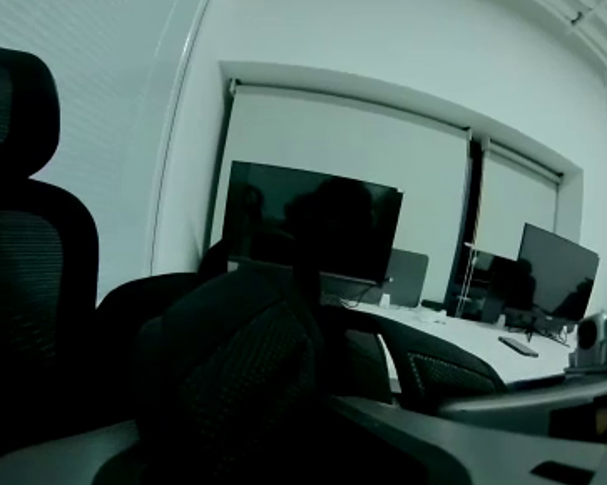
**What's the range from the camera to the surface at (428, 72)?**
It's roughly 117.9cm from the lens.

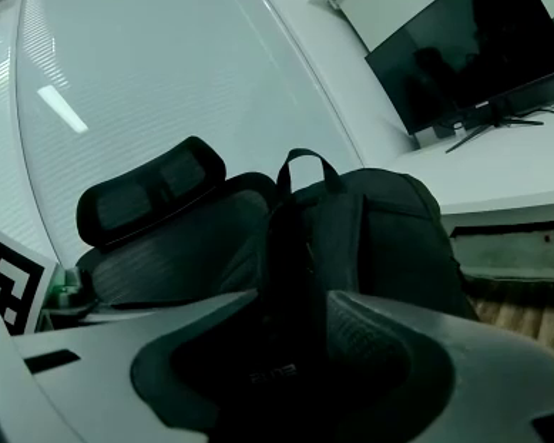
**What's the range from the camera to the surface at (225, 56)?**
It's roughly 71.5cm from the lens.

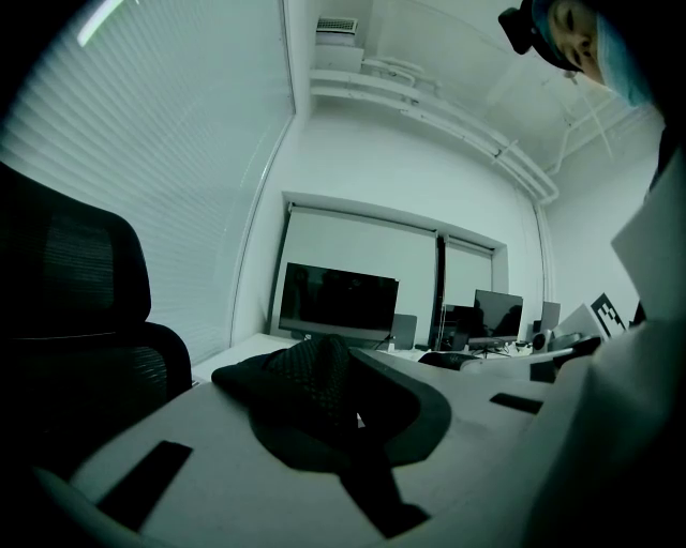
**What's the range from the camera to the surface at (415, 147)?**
It's roughly 139.2cm from the lens.

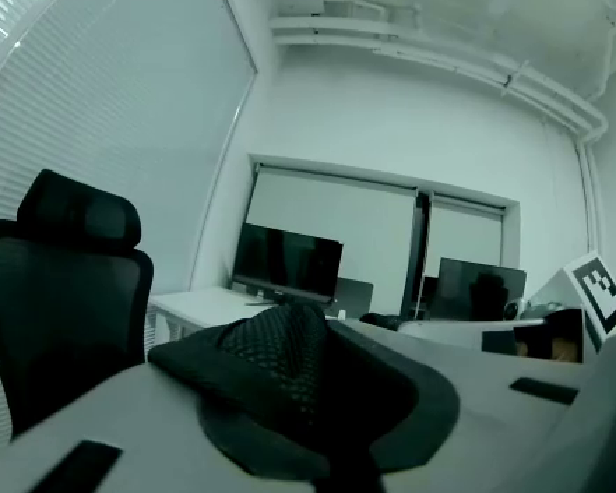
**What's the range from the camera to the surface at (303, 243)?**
It's roughly 124.3cm from the lens.

